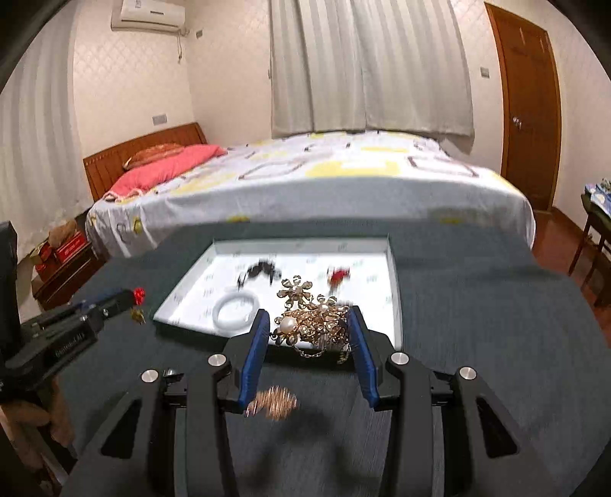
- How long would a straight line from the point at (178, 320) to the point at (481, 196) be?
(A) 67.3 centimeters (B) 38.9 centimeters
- A
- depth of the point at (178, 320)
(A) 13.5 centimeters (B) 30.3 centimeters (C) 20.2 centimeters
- B
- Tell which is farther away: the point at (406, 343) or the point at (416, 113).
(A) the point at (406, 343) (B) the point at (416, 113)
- B
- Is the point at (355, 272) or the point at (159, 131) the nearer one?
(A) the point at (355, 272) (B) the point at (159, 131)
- A
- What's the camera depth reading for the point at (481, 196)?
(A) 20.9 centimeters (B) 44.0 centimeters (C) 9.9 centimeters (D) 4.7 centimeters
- B
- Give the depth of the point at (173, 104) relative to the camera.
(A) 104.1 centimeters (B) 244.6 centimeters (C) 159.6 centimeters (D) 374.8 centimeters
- C
